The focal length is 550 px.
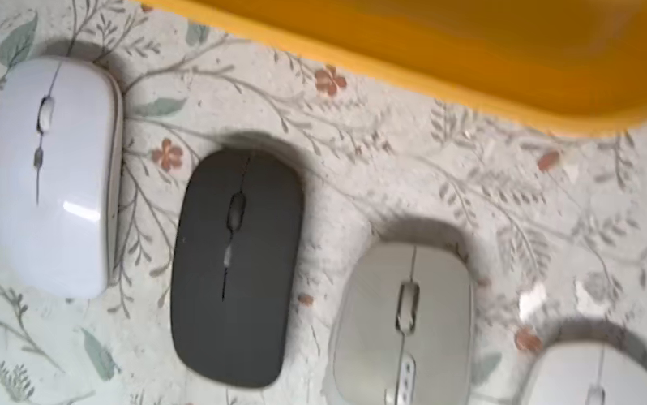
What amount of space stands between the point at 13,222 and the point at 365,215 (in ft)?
0.549

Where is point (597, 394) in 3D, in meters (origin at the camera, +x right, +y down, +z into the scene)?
(0.126, 0.082, 0.240)

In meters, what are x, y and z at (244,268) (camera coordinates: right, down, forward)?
(-0.033, 0.026, 0.258)

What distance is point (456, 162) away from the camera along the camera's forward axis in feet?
0.794

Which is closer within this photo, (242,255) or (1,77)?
(242,255)

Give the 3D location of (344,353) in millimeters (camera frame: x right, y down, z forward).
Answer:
(11, 59, 241)

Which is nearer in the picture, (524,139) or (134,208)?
(524,139)

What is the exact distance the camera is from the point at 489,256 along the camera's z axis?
0.815ft

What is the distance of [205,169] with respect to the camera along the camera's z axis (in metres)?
0.262

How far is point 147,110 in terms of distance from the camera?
0.923ft

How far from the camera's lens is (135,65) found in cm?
27.7

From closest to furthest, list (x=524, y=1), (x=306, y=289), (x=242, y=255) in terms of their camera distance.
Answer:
(x=524, y=1) < (x=242, y=255) < (x=306, y=289)

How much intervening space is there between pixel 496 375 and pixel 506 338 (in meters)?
0.019

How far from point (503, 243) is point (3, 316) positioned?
0.892 feet

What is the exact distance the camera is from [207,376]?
11.38 inches

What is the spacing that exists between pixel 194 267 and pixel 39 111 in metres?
0.097

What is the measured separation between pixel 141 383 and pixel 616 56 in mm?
282

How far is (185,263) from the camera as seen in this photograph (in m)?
0.267

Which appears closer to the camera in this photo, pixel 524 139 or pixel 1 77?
pixel 524 139

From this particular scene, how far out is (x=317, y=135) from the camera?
10.22 inches

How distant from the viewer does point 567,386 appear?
242 millimetres

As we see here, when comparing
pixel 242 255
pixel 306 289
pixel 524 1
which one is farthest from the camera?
pixel 306 289
